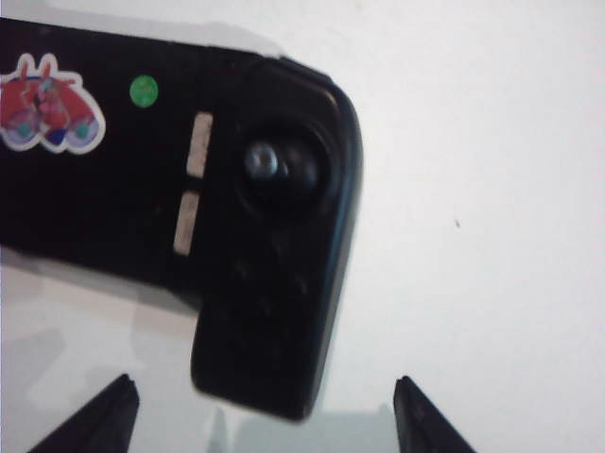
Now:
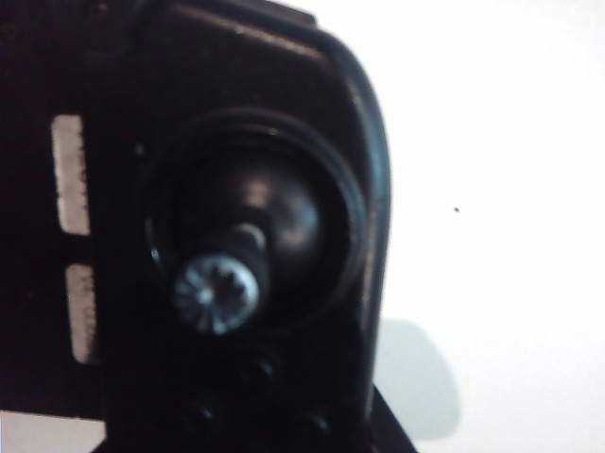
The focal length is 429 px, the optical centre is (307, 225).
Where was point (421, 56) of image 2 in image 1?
[444, 112]
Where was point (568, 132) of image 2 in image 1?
[533, 172]
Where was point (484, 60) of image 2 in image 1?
[483, 120]
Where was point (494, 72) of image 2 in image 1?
[489, 128]
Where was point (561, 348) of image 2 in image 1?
[519, 326]
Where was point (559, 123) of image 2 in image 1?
[528, 165]
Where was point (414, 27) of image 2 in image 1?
[442, 95]
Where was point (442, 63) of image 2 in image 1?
[457, 118]
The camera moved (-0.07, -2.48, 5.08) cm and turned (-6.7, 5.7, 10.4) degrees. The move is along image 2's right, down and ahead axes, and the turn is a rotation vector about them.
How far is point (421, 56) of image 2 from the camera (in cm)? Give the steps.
Same point in image 1: (444, 112)
Lens distortion: small
Without the rotation = (444, 112) rotated by (6.7, -5.7, -10.4) degrees = (376, 40)
Shift in x = 376 - 421 = -45 px
Pixels from centre = 376 - 307 = 69 px
Depth = (focal length × move right - pixels from centre × move ahead) / shift = (429 × (-0.07) - 69 × 5.08) / (-45) = (-30.03 - 350.52) / (-45) = -380.55 / (-45) = 8.5 cm
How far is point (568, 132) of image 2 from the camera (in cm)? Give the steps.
Same point in image 1: (533, 172)
Lens distortion: small
Without the rotation = (533, 172) rotated by (6.7, -5.7, -10.4) degrees = (469, 88)
Shift in x = 469 - 568 = -99 px
Pixels from centre = 469 - 307 = 162 px
Depth = (focal length × move right - pixels from centre × move ahead) / shift = (429 × (-0.07) - 162 × 5.08) / (-99) = (-30.03 - 822.96) / (-99) = -852.99 / (-99) = 8.6 cm
